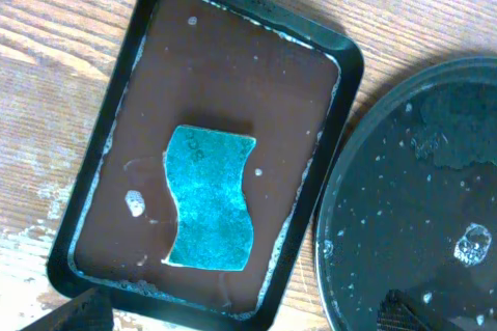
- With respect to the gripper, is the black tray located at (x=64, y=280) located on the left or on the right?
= left
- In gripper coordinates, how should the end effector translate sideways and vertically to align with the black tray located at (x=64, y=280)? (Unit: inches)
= 5.7 to the left, then 4.4 down
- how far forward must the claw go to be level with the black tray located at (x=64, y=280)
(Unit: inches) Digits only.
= 5.4
